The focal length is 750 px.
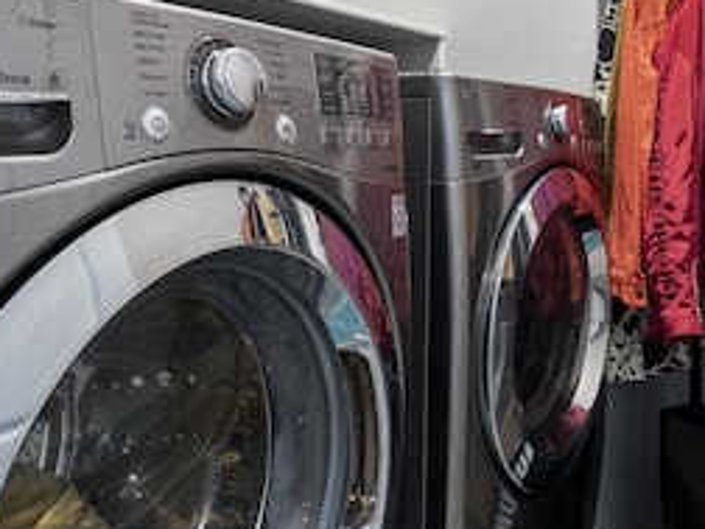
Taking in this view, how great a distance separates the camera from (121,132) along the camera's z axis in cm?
60

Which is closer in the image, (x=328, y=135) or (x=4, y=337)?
(x=4, y=337)

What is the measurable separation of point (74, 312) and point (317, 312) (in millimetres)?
265

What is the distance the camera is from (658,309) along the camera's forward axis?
51.6 inches

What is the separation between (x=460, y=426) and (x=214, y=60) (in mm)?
590

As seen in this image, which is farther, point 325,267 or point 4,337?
point 325,267

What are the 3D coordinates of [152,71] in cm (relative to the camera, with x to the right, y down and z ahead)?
(-15, -16, 62)

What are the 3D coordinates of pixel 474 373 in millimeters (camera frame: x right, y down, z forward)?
(168, 139, 1024)

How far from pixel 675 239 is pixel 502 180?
1.43ft

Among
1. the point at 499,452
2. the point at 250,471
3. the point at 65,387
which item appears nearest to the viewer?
the point at 65,387

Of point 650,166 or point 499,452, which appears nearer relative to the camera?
point 499,452

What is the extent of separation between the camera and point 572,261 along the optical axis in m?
1.31

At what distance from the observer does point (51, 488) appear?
76 cm

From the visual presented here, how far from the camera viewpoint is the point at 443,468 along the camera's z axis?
1031 mm

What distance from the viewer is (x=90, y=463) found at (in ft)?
2.61

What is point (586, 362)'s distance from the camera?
4.31ft

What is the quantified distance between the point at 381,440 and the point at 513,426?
0.34 m

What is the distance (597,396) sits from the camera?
132cm

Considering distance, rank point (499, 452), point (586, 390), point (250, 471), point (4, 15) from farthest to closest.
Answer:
point (586, 390)
point (499, 452)
point (250, 471)
point (4, 15)

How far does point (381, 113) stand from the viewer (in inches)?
33.6

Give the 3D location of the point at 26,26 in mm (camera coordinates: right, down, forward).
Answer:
(-222, -169, 551)

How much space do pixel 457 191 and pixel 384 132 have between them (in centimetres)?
16

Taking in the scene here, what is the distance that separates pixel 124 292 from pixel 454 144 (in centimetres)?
50
